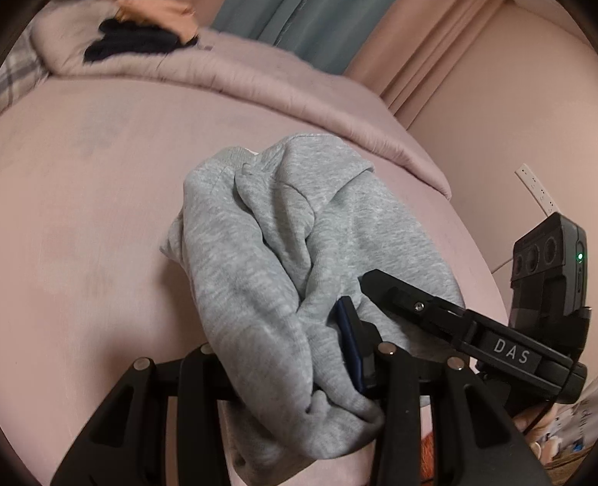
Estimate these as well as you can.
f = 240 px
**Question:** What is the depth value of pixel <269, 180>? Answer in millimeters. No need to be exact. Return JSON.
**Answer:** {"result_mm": 127}

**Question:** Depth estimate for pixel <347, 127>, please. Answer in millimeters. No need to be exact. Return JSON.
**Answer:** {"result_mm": 573}

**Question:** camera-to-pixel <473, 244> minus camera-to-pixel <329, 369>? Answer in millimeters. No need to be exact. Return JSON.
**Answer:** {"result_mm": 649}

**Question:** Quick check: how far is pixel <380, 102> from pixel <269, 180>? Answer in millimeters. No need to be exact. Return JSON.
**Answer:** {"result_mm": 1312}

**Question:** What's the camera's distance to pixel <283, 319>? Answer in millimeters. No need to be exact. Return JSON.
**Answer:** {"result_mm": 78}

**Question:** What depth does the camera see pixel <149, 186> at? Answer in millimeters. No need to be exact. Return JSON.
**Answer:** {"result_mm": 220}

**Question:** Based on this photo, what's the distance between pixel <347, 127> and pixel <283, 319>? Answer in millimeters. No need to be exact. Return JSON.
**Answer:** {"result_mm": 616}

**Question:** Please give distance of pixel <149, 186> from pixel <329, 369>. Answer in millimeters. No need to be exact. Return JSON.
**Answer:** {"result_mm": 254}

